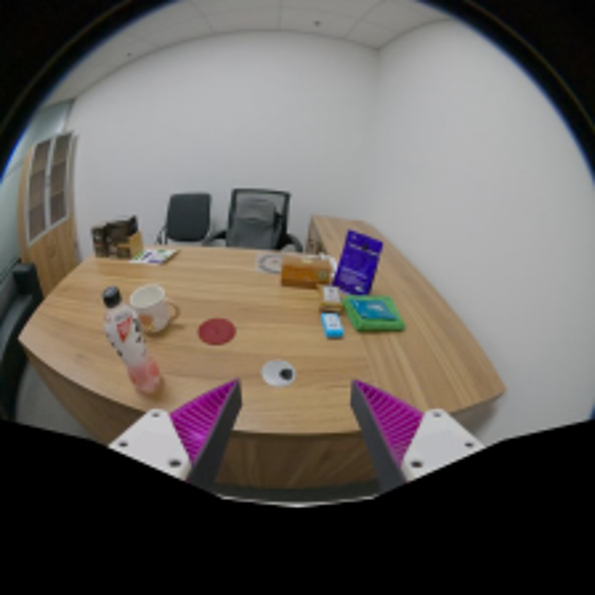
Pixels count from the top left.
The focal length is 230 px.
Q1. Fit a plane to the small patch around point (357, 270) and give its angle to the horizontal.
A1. About 77 degrees.

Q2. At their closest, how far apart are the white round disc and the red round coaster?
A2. About 110 mm.

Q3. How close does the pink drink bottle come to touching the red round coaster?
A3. About 145 mm.

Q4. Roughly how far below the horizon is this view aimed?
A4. About 33 degrees.

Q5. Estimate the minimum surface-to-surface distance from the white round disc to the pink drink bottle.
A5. About 195 mm.

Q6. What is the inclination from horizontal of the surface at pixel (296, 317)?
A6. About 0 degrees.

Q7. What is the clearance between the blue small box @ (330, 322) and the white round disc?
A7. About 127 mm.

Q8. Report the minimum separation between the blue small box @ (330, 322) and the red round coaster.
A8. About 211 mm.

